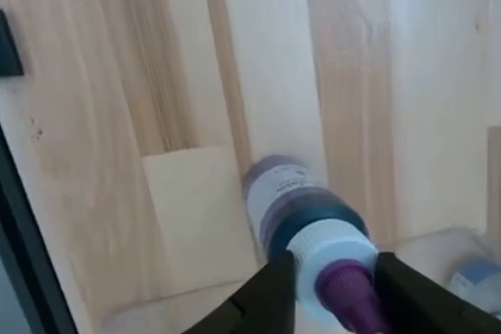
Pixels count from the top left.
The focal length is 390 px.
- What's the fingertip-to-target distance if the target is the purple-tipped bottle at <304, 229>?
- About 14 millimeters.
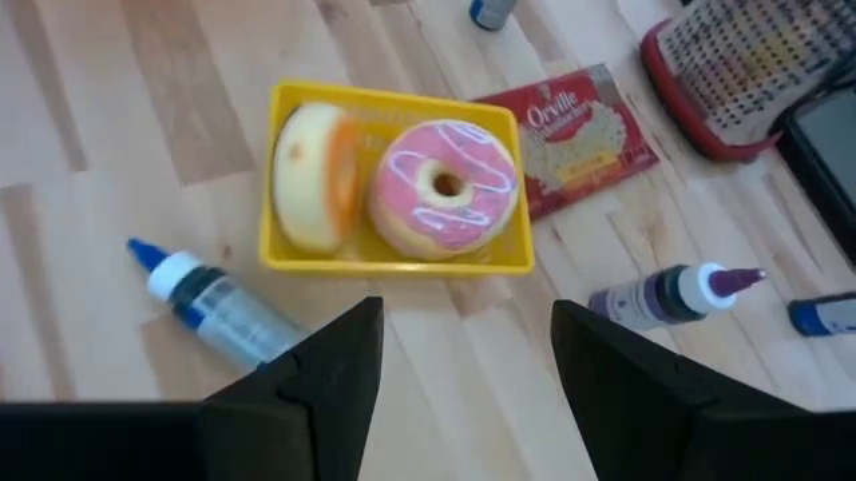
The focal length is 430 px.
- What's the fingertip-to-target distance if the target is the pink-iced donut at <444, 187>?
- About 161 millimeters.
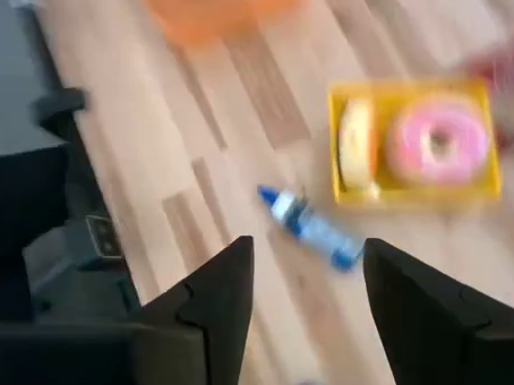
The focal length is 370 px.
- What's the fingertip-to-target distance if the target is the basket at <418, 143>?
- About 261 millimeters.
